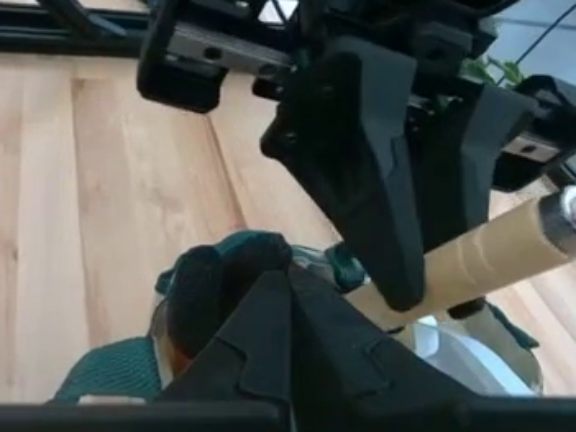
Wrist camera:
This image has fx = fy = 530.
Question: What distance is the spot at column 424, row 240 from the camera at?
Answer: I'd say 18.4 centimetres.

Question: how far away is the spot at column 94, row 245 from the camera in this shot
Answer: About 39.8 centimetres.

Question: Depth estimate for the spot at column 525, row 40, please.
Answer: Maybe 322.2 centimetres.

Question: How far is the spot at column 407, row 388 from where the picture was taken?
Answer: Approximately 6.4 centimetres.

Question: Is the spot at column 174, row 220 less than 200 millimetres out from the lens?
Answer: Nope

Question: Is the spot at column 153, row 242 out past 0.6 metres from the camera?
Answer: Nope

